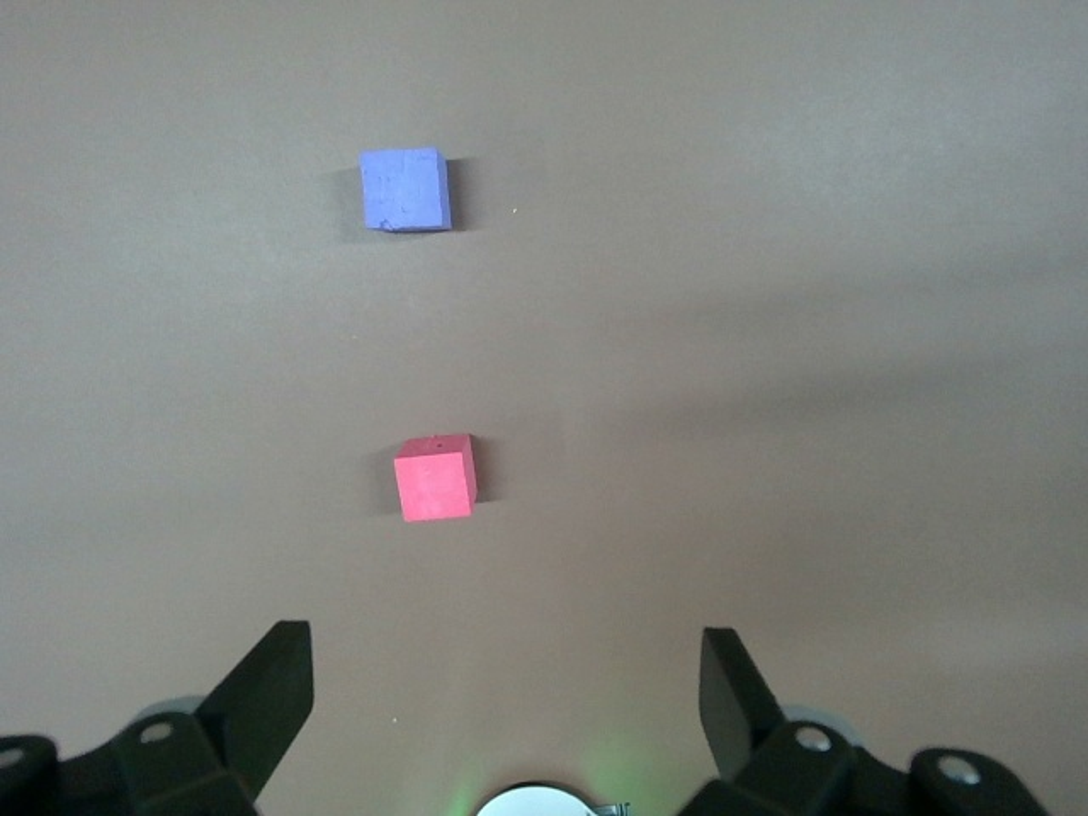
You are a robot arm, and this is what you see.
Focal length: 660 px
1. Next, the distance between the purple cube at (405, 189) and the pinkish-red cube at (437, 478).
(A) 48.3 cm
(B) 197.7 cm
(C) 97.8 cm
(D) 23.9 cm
D
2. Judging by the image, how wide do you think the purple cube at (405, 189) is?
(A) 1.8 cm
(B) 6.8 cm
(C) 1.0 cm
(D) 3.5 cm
B
